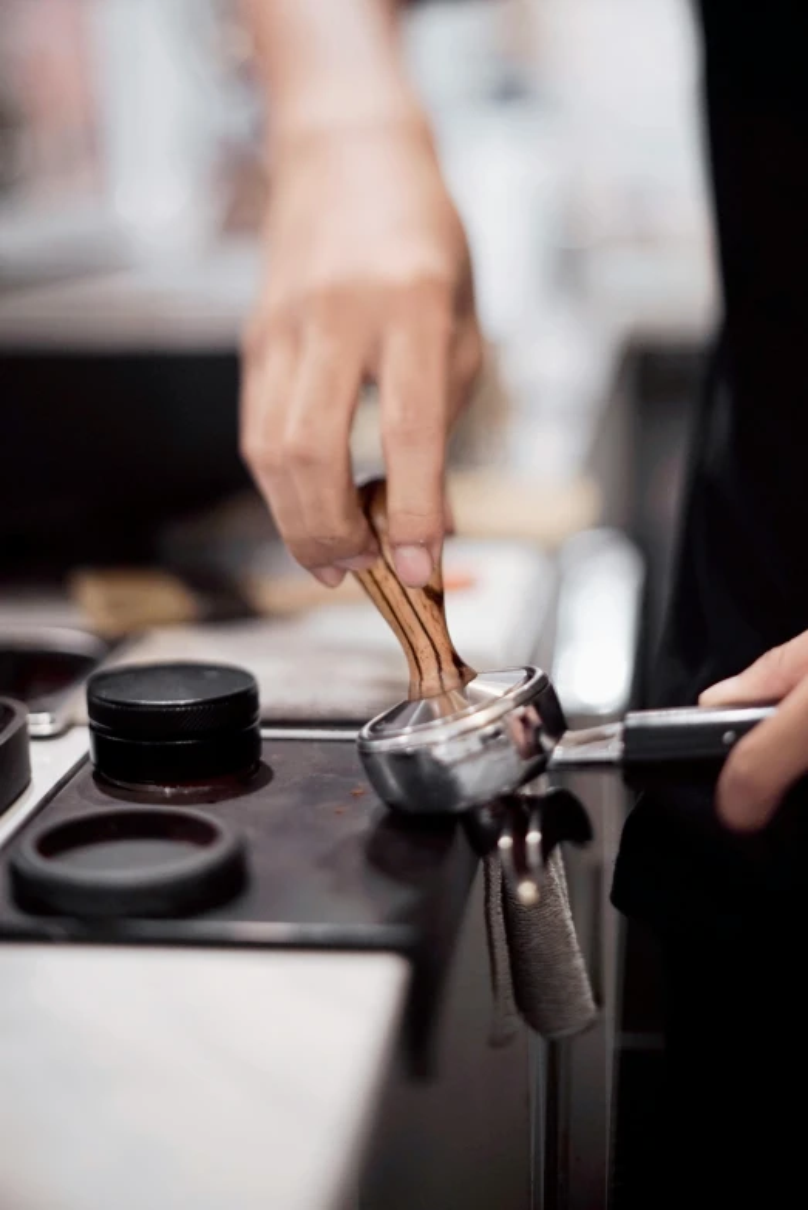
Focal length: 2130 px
Q: In the real world, how long is the round black lid? Report lengths in centimetres. Use a full sentence.
A: The estimate for the length of the round black lid is 5.7 cm.
Q: what length is the black rubber cap at x=127, y=863
Report lengths in centimetres. Use a full sentence.
A: The physical length of the black rubber cap at x=127, y=863 comes to roughly 7.0 cm.
Q: Please estimate how far the round black lid at x=172, y=700 lies from the wooden tamper handle at x=411, y=611. Report lengths in centimetres. Use a full sentence.
A: From the round black lid at x=172, y=700 to the wooden tamper handle at x=411, y=611 it is 8.6 cm.
Q: Estimate how far from the lens the round black lid is. Report lengths in centimetres. Use a full sentence.
A: The distance from the camera to the round black lid is 71.6 cm.
